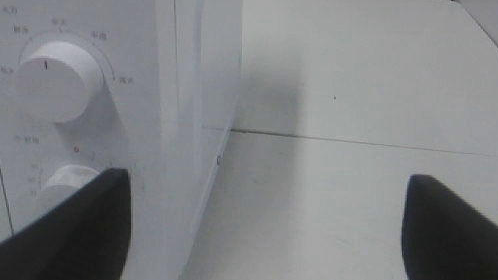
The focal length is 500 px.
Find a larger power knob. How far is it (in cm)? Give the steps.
Location: (59, 79)
Edges: (31, 113), (82, 49)
Apparent span = sqrt((82 - 31)^2 + (113 - 49)^2) = 82 px
True span ≈ 4.0 cm
Distance from the camera = focal length * true span / apparent span = 500 * 4.0 / 82 = 24.4 cm
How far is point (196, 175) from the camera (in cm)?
36.3
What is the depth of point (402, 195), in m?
0.46
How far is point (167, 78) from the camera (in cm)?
26.6
